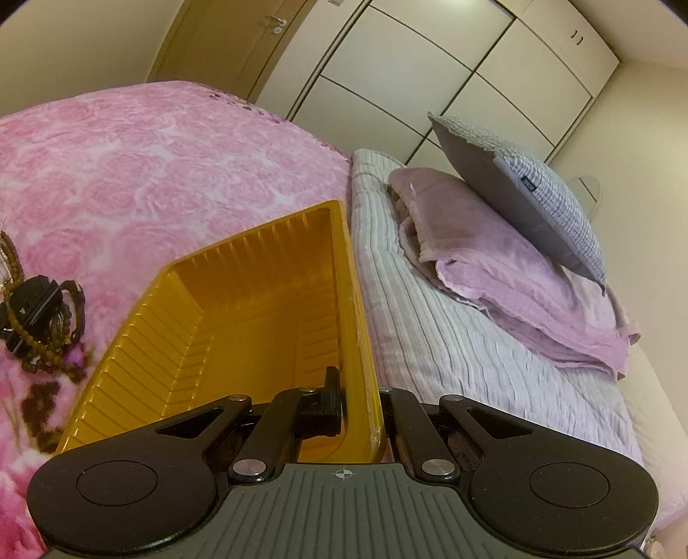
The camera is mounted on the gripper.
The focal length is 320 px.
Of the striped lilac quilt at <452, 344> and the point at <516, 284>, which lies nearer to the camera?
the striped lilac quilt
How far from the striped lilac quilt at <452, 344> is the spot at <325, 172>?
0.766 metres
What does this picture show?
A black gripper is at an empty yellow plastic bin on a bed with pink floral bedding, with pillows to the right and some beads and a dark object to the left.
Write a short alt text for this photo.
Robot gripper at the edge of an empty yellow container in a bedroom.
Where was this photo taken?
On a bed in a bedroom
